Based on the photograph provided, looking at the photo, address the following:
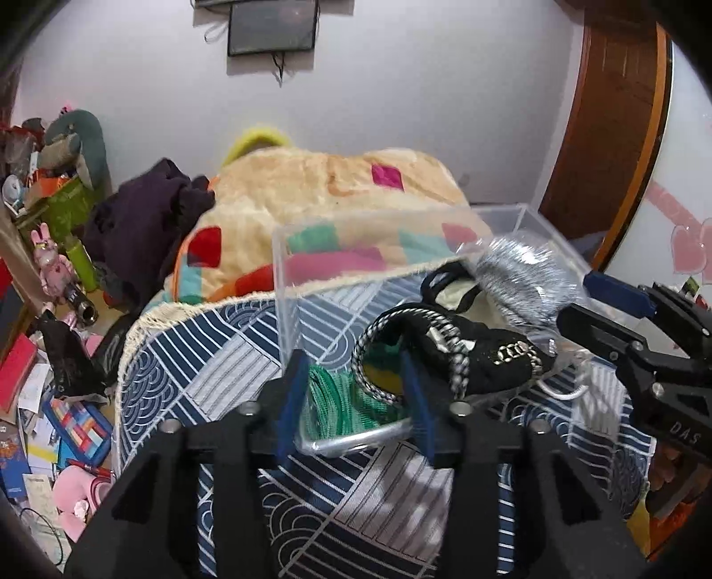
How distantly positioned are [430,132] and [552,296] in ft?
5.162

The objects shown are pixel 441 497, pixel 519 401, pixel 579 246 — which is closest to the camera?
pixel 441 497

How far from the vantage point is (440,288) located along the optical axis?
169mm

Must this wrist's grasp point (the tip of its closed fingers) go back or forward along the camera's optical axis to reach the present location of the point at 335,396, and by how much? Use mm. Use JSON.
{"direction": "forward", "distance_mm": 31}

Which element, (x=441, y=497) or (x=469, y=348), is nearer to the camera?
(x=469, y=348)

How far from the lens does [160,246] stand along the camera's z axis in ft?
1.428

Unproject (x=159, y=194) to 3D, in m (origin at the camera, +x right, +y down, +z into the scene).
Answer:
(-0.407, -0.193, 0.433)

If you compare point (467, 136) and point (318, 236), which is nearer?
point (318, 236)

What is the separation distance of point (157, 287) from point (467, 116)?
1732 millimetres

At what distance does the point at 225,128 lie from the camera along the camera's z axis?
106.6 cm

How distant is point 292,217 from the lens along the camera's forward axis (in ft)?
1.779

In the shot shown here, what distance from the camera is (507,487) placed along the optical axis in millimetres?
132

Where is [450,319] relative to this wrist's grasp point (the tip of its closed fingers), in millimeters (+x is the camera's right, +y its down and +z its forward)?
(41, -21, -15)

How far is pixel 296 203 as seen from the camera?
1.830 feet

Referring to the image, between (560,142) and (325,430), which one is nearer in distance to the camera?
(325,430)

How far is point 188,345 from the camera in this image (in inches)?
8.21

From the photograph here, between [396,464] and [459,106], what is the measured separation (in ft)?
5.646

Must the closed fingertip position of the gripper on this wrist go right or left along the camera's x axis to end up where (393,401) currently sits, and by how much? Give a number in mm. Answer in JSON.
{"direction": "right", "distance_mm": 21}

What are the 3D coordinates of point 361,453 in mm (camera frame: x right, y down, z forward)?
(3, 109, 158)

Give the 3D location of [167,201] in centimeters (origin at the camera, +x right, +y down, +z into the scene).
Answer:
(-37.8, -17.2, 43.1)

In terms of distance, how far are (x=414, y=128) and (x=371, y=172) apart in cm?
96.9

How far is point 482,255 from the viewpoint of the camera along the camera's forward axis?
15.9 centimetres

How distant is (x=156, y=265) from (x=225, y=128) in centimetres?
99.8

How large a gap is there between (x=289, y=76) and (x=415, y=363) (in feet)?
4.554

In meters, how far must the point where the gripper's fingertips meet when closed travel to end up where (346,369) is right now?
0.073

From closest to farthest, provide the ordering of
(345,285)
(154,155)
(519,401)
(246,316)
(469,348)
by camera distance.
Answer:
(469,348)
(519,401)
(246,316)
(345,285)
(154,155)

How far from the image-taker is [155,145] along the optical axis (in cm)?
96.9
